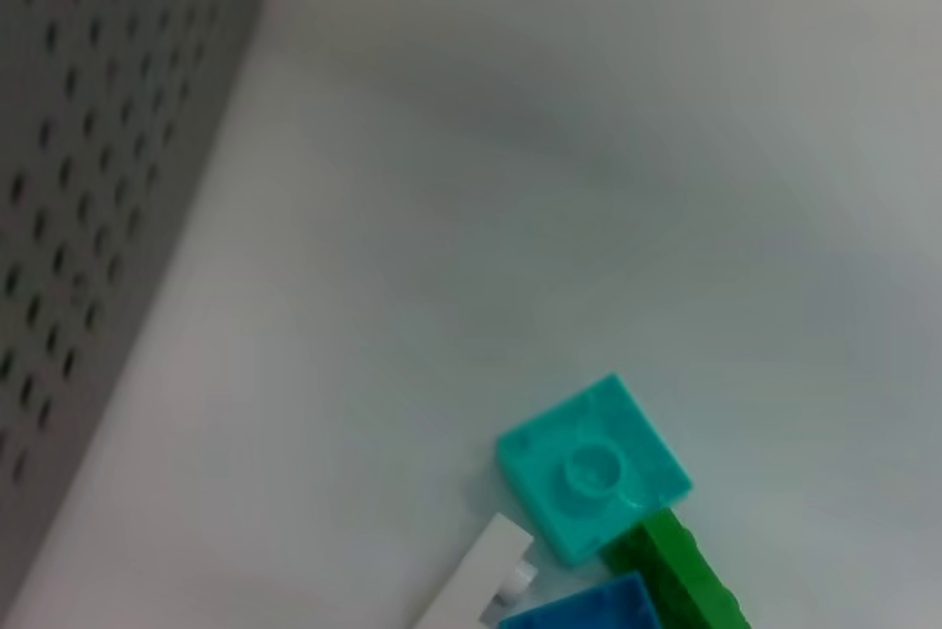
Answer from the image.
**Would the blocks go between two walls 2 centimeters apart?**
Nope.

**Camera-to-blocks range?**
24 centimeters.

